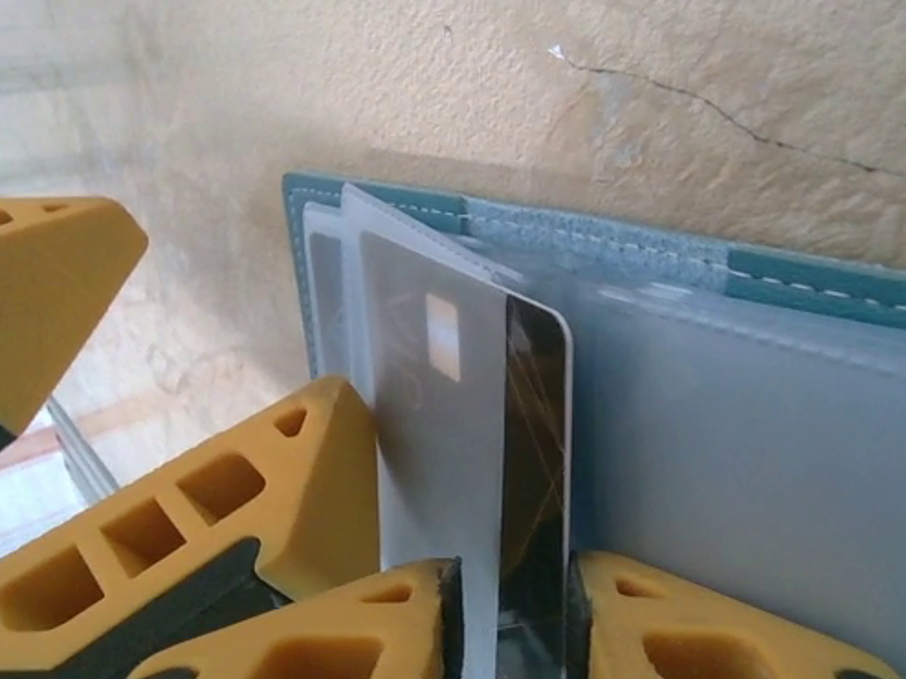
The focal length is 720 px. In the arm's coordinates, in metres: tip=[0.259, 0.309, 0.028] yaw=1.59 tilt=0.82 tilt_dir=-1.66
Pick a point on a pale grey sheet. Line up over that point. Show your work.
Pale grey sheet: pixel (433, 367)
Where the gripper would land: (526, 579)
Error right in the picture ~ -0.026 m
Error up in the picture ~ 0.020 m
Picture right, in the arm's axes = (cos(yaw), sin(yaw)) = (cos(1.59), sin(1.59)) = (-0.019, 1.000)
Picture up, in the arm's axes = (-sin(yaw), cos(yaw)) = (-1.000, -0.019)
Move = error right * picture right + error up * picture up = -0.026 * (-0.019, 1.000) + 0.020 * (-1.000, -0.019) = (-0.020, -0.026) m
New position = tip + move = (0.259, 0.309) + (-0.020, -0.026) = (0.239, 0.283) m
Distance to move = sqrt((-0.020)**2 + (-0.026)**2) = 0.033 m
Lined up to begin with (within 0.02 m)? 0.033 >= 0.02, so no
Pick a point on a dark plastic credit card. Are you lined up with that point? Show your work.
Dark plastic credit card: pixel (538, 422)
Where the gripper would land: (526, 579)
Error right in the picture ~ -0.002 m
Error up in the picture ~ 0.022 m
Picture right, in the arm's axes = (cos(yaw), sin(yaw)) = (cos(1.59), sin(1.59)) = (-0.019, 1.000)
Picture up, in the arm's axes = (-sin(yaw), cos(yaw)) = (-1.000, -0.019)
Move = error right * picture right + error up * picture up = -0.002 * (-0.019, 1.000) + 0.022 * (-1.000, -0.019) = (-0.022, -0.002) m
New position = tip + move = (0.259, 0.309) + (-0.022, -0.002) = (0.237, 0.307) m
Distance to move = sqrt((-0.022)**2 + (-0.002)**2) = 0.022 m
Lined up (within 0.02 m)? 0.022 >= 0.02, so no
